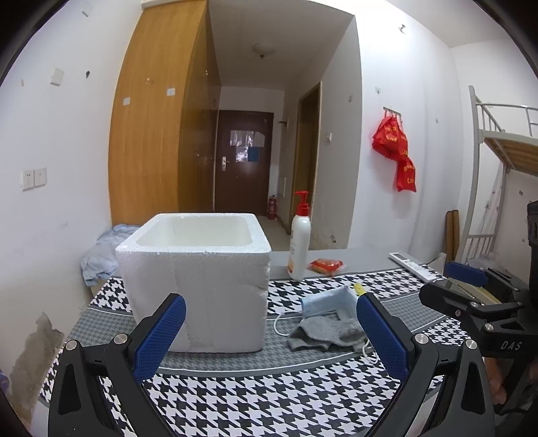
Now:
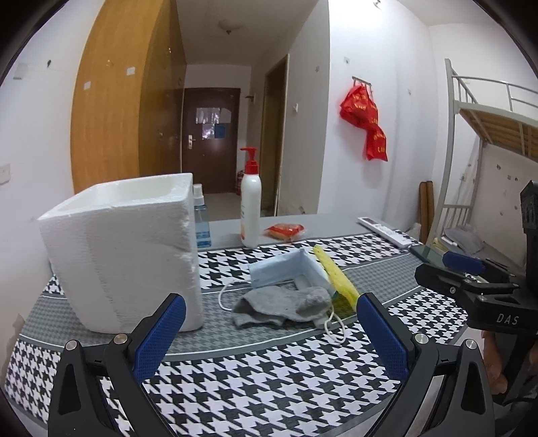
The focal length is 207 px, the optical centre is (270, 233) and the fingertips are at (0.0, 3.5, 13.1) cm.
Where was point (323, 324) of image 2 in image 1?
[361, 348]
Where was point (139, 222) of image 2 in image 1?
[230, 266]
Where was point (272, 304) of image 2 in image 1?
[322, 331]
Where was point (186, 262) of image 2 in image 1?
[263, 299]
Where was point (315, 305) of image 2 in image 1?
[356, 333]
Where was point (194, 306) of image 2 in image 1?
[260, 332]
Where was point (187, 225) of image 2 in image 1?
[269, 270]
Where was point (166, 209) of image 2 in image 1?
[256, 258]
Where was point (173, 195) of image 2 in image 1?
[257, 245]
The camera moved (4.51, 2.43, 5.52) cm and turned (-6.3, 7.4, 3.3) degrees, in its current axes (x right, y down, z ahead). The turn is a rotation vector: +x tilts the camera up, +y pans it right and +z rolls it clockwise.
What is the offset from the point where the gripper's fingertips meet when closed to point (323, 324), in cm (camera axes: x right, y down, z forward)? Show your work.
Same point in image 1: (361, 348)
Lens distortion: too large to triangulate
Depth by eye ≈ 23.5 cm
Right of the camera ≈ 6.7 cm
Down from the camera ≈ 11.3 cm
Offset = (right, down, depth) - fingertips = (6.7, 11.3, 23.5) - (0.0, 3.5, 13.1) = (6.7, 7.8, 10.4) cm
Is that point where the fingertips would close? no
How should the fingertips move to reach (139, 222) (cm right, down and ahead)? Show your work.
Same point in image 1: (230, 266)
Lens distortion: too large to triangulate
Depth by eye ≈ 15.1 cm
Right of the camera ≈ -11.2 cm
Down from the camera ≈ -0.9 cm
Offset = (right, down, depth) - fingertips = (-11.2, -0.9, 15.1) - (0.0, 3.5, 13.1) = (-11.2, -4.4, 2.0) cm
Is that point where the fingertips would close? no
